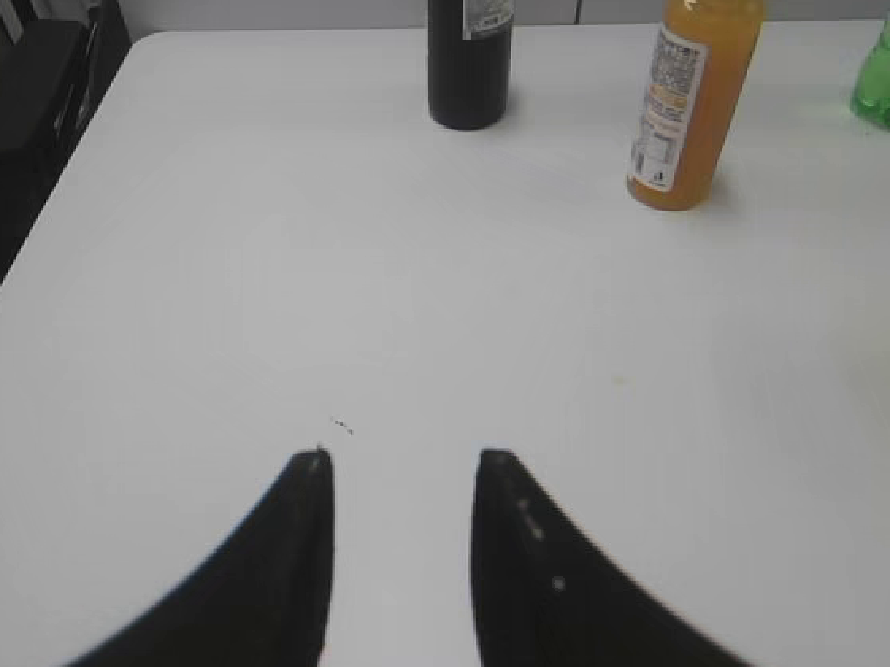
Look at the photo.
**pointing at the juice bottle at pixel (716,15): required horizontal and vertical move**
right: 0.167 meters and up: 0.068 meters

**With 0.5 meters more along my pointing direction, would I still be short of the juice bottle at pixel (716,15)?**
no

